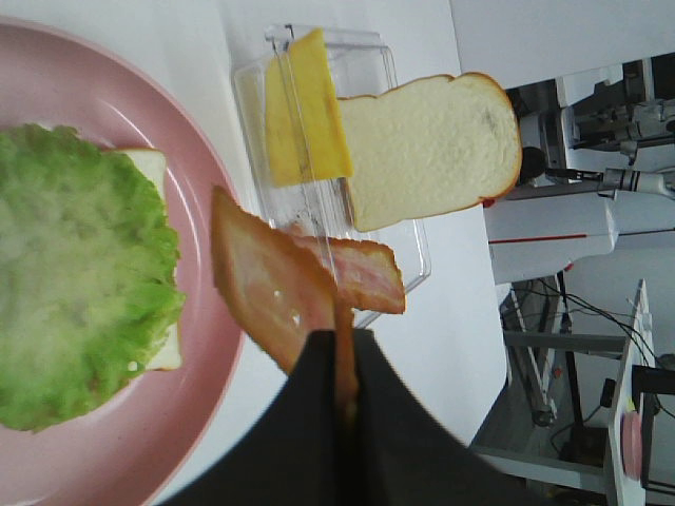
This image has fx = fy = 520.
Input: Estimate how far the point at (517, 332) lies from the point at (527, 383) in the physical scene. Report lengths in cm.
Output: 81 centimetres.
Input: From this vantage point, how far off is the point at (478, 267) (cm)?
Output: 66 centimetres.
Input: What depth does the camera see the point at (527, 383) at (cm)?
Output: 355 centimetres.
Input: Which sits in front relative to the camera, the point at (656, 281) or the point at (111, 218)?
Output: The point at (111, 218).
Input: Which is closest to the camera between the point at (517, 332) and the point at (135, 440)?
Output: The point at (135, 440).
